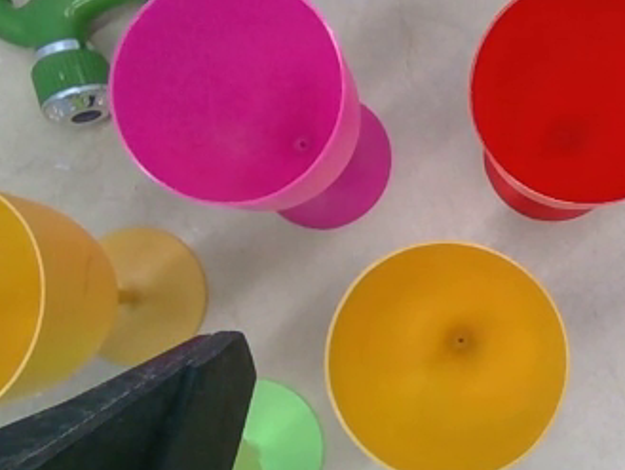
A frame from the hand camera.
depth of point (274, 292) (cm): 46.3
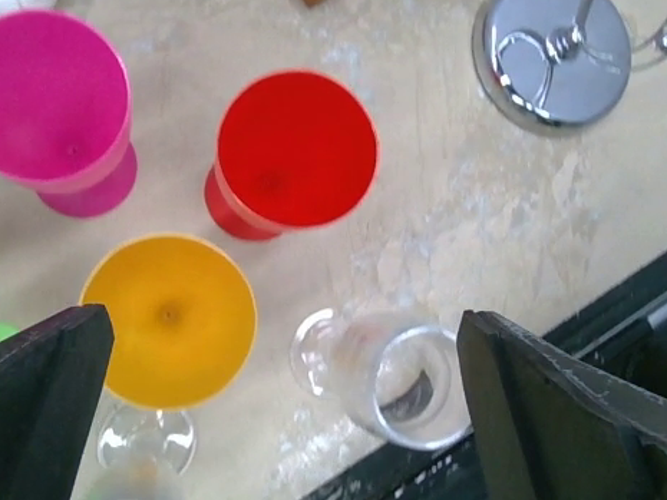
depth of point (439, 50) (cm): 52.0
